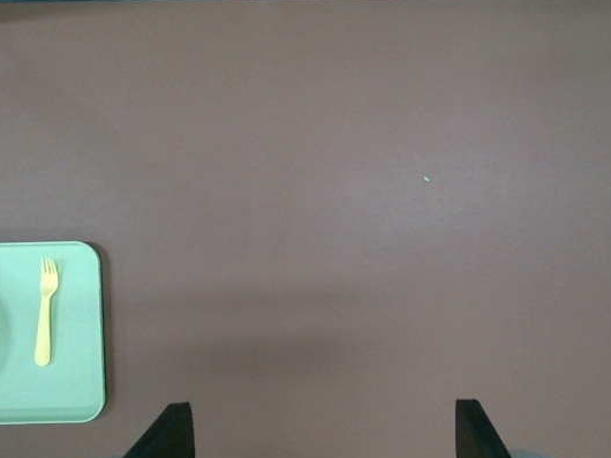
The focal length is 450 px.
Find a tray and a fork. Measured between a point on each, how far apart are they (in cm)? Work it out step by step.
Tray: at (77, 350), depth ≈ 65.3 cm
Fork: at (45, 312), depth ≈ 64.9 cm
Difference across the image ≈ 7.3 cm
Depth difference = 65.3 − 64.9 = 0.4 cm
Total distance = √(difference across the image² + depth difference²) = √(7.3² + 0.4²) = 7.3 cm
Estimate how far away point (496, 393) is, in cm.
64.8
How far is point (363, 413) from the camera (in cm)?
65.3
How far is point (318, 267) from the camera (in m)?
0.647
